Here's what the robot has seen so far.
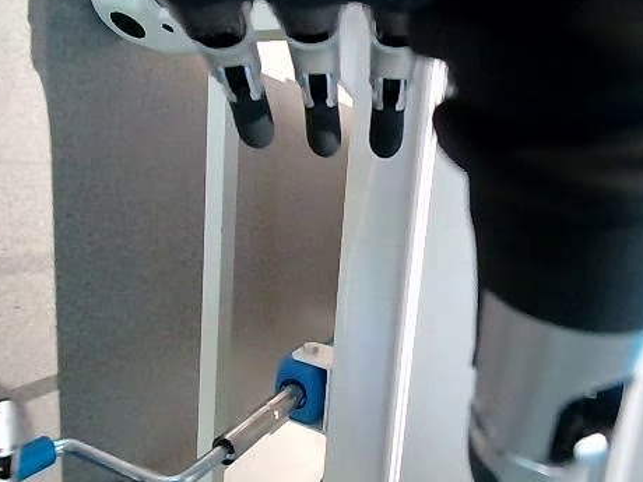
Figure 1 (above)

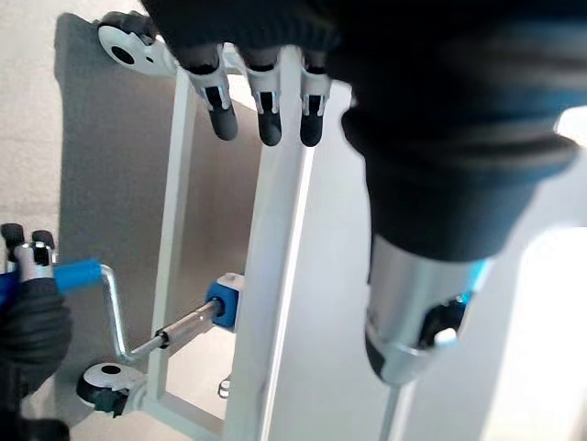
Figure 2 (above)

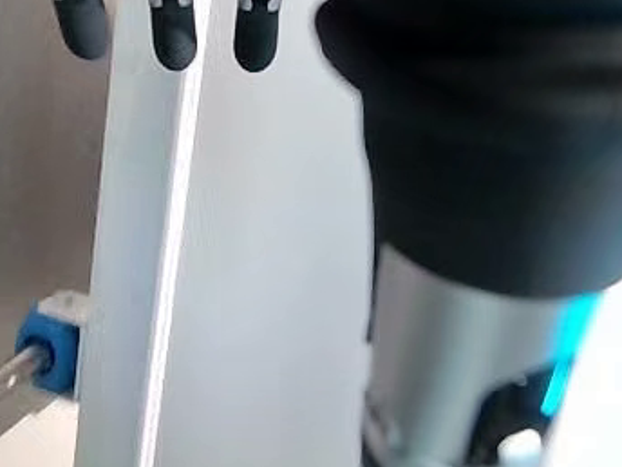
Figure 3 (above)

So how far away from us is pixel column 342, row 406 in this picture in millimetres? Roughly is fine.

241

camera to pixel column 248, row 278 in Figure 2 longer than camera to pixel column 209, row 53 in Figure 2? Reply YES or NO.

YES.

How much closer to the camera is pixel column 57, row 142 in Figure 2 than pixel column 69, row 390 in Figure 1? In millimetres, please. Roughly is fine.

76

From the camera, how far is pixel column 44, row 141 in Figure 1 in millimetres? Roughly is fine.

520

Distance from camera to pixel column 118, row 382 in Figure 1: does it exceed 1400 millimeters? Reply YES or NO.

NO.

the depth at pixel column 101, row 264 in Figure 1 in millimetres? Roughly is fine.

558

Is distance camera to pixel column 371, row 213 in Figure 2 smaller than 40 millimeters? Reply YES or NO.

NO.

